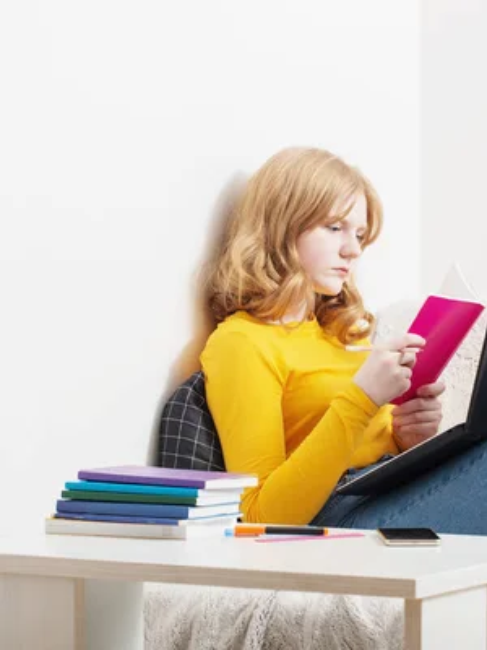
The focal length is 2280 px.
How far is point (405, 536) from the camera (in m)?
3.254
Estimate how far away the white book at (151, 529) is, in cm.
333.3
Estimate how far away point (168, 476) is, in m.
3.355
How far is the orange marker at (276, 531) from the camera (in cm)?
336.7
